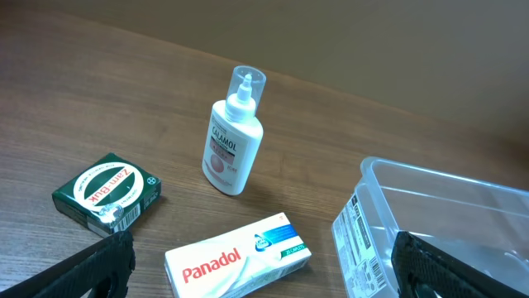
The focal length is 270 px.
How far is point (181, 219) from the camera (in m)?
0.265
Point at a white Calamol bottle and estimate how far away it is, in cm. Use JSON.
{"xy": [234, 137], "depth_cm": 25.3}
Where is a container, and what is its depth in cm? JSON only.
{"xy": [465, 213], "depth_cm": 29.4}
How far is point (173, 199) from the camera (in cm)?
28.1
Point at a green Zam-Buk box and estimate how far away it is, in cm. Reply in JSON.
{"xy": [105, 198], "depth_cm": 23.1}
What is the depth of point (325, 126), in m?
0.494
